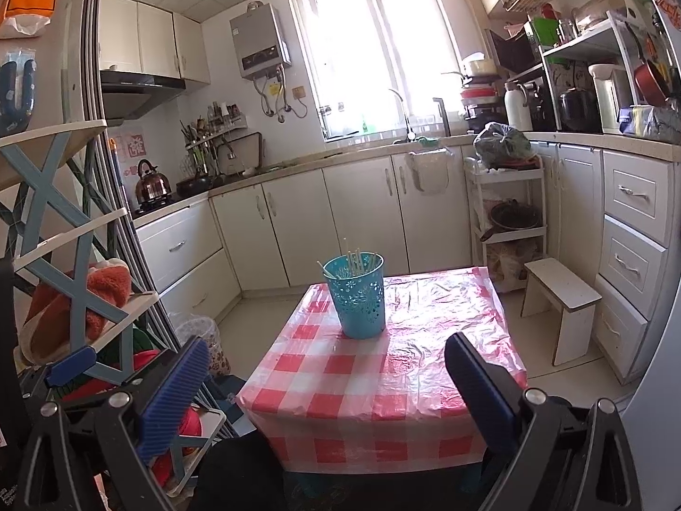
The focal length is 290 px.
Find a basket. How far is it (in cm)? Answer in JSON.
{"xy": [357, 297], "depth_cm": 57.5}
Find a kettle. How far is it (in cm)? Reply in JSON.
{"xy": [153, 186], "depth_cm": 151.6}
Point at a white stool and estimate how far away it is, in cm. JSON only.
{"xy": [551, 284], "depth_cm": 83.3}
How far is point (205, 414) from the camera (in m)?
0.579
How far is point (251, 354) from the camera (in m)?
1.376
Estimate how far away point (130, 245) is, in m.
0.620
